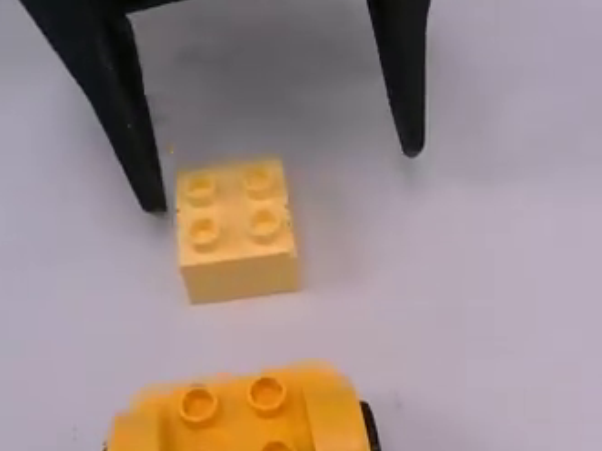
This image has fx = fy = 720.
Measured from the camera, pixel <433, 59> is 10.6 in away.
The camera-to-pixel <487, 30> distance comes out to 11.0 in.
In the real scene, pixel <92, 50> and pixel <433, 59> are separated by 5.1 in, point to point.
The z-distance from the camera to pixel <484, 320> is 7.8 in.
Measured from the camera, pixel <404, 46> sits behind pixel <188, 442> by 1.7 in.
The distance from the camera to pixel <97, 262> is 8.6 in.
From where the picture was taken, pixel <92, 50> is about 7.5 in away.
